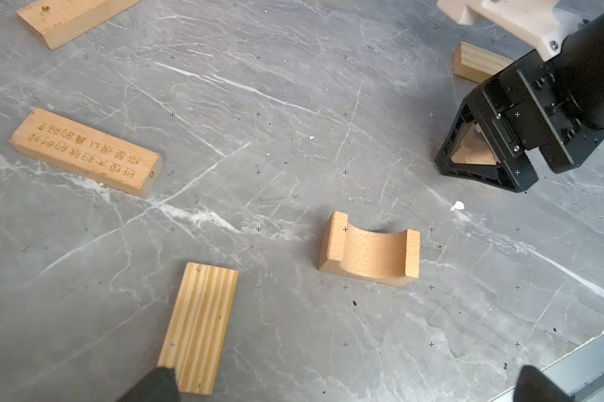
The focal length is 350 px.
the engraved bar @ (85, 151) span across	2.7 cm
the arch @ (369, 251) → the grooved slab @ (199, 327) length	11.1 cm
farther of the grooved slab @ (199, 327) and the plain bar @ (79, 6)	the plain bar
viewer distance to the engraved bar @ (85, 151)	20.8 cm
